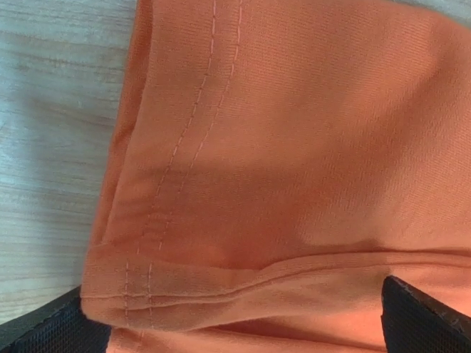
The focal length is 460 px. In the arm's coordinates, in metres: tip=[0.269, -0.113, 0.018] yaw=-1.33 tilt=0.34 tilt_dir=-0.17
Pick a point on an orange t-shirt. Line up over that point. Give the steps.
Orange t-shirt: at (387, 180)
Spot straight below the gripper: (247, 285)
Error right in the picture ≈ 0.042 m
Error up in the picture ≈ 0.035 m
Picture right, in the arm's axes = (cos(yaw), sin(yaw)) = (cos(-1.33), sin(-1.33)) = (0.238, -0.971)
Picture up, in the arm's axes = (-sin(yaw), cos(yaw)) = (0.971, 0.238)
Move = error right * picture right + error up * picture up = 0.042 * (0.238, -0.971) + 0.035 * (0.971, 0.238) = (0.044, -0.032) m
New position = tip + move = (0.269, -0.113) + (0.044, -0.032) = (0.313, -0.145) m
Length of the move = sqrt(0.044^2 + (-0.032)^2) = 0.054 m
Lined up already (within 0.02 m)? 0.054 >= 0.02, so no
